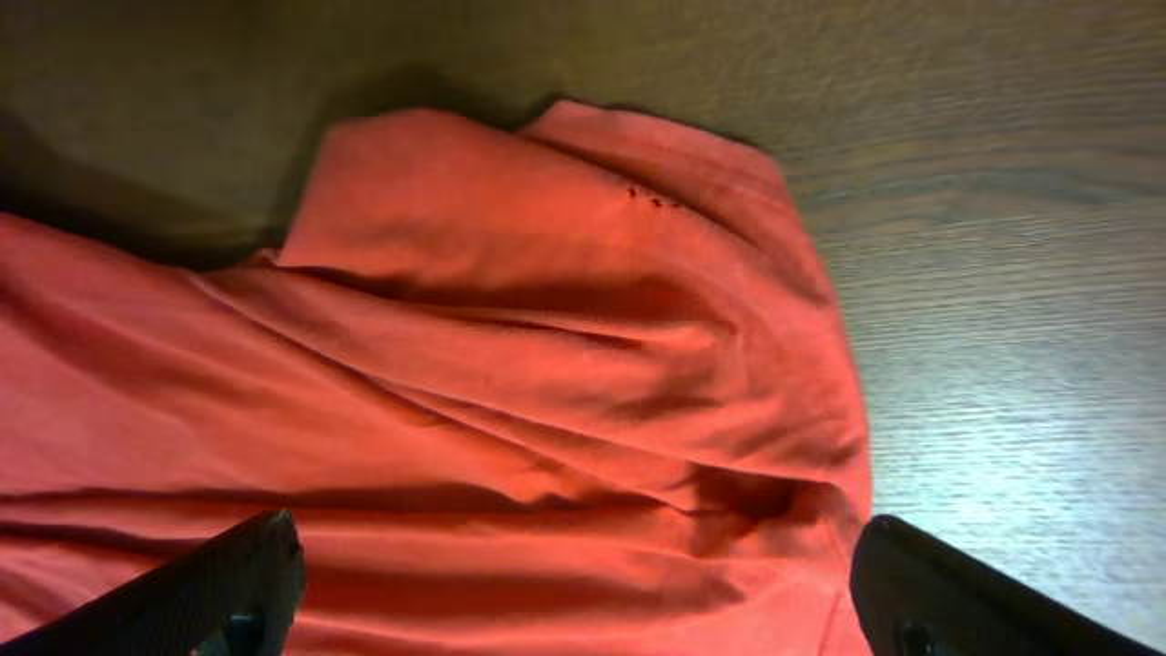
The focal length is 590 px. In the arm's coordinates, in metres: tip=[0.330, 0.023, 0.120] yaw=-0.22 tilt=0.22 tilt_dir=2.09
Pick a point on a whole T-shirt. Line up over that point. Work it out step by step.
Whole T-shirt: at (520, 374)
Where the gripper would land: (631, 330)
Gap right in the image ≈ -0.042 m
Gap up in the image ≈ -0.019 m
Image right, in the arm's axes = (cos(yaw), sin(yaw)) = (cos(-0.22), sin(-0.22)) = (0.976, -0.218)
Image up, in the arm's axes = (-sin(yaw), cos(yaw)) = (0.218, 0.976)
Move = gap right * image right + gap up * image up = -0.042 * (0.976, -0.218) + (-0.019) * (0.218, 0.976) = (-0.045, -0.009) m
New position = tip + move = (0.330, 0.023) + (-0.045, -0.009) = (0.285, 0.014) m
Length of the move = sqrt((-0.045)^2 + (-0.009)^2) = 0.046 m
Already lined up (within 0.02 m)? 0.046 >= 0.02, so no
